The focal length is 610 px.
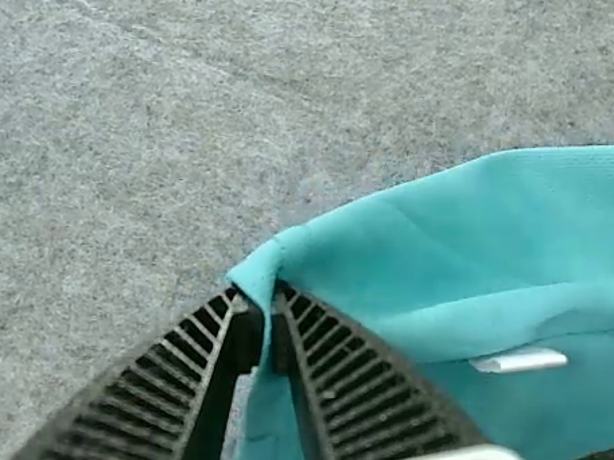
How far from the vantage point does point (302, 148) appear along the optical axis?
0.825 feet

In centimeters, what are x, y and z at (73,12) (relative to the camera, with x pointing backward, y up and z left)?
(-28.1, 10.2, 11.0)

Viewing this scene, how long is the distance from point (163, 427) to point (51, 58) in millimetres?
231

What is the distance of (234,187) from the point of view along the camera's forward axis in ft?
0.81

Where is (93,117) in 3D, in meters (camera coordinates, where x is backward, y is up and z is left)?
(-0.259, 0.048, 0.092)

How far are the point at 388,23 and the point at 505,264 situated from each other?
141 millimetres

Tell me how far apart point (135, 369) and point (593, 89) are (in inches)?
9.22

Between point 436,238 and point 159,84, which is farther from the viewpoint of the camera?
point 159,84

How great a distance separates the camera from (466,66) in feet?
0.87

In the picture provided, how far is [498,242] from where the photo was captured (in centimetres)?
18.3

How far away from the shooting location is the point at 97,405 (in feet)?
0.30

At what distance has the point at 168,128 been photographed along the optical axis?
257 mm

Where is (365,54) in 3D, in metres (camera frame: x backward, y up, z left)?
(-0.269, 0.078, -0.026)

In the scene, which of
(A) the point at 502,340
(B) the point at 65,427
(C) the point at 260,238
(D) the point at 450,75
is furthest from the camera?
(D) the point at 450,75

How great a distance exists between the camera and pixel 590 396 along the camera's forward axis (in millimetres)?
179

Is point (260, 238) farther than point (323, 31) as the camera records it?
No

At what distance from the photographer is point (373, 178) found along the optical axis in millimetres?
246

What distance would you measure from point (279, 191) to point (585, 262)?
0.11 meters

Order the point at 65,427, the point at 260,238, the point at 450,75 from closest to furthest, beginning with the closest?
1. the point at 65,427
2. the point at 260,238
3. the point at 450,75

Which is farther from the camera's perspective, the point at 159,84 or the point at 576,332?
the point at 159,84

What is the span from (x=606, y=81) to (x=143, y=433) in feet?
0.81

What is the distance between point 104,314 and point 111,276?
1.4 centimetres

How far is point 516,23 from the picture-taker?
0.28 m
